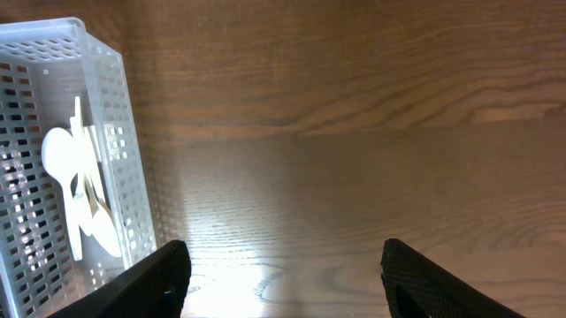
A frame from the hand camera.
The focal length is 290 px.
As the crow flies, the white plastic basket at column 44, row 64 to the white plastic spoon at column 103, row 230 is 0.21 metres.
